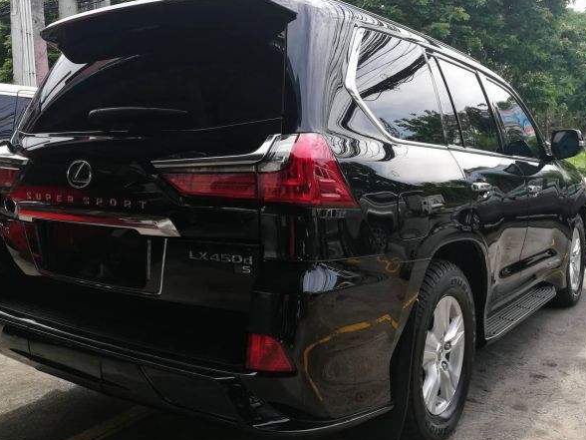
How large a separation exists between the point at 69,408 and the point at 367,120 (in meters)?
2.00

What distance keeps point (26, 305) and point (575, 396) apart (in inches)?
108

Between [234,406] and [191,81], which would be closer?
[234,406]

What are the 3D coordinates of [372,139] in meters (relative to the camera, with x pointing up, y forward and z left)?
(0.29, 2.20, -0.28)

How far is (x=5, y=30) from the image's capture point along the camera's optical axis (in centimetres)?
2329

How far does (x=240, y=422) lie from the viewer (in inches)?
72.0

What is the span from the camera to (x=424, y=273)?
2.34 meters

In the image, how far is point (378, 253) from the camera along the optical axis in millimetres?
2073

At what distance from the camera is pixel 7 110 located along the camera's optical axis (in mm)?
5177

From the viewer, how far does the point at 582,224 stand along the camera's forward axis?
5185 millimetres

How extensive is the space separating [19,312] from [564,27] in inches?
835

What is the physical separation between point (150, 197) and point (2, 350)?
982 millimetres

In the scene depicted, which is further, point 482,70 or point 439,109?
point 482,70

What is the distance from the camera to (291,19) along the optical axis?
6.79 feet

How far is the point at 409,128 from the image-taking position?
2.54 m

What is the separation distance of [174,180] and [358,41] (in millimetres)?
924

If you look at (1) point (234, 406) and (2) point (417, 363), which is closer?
(1) point (234, 406)

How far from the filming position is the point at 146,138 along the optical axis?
6.83 ft

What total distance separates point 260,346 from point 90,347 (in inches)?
25.0

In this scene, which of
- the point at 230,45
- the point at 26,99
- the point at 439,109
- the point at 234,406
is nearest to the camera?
the point at 234,406

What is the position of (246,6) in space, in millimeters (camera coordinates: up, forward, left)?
(721, 2049, 157)

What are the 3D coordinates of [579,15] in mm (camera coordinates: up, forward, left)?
(14995, 44925, -21014)

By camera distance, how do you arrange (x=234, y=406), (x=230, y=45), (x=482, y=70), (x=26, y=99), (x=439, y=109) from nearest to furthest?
1. (x=234, y=406)
2. (x=230, y=45)
3. (x=439, y=109)
4. (x=482, y=70)
5. (x=26, y=99)
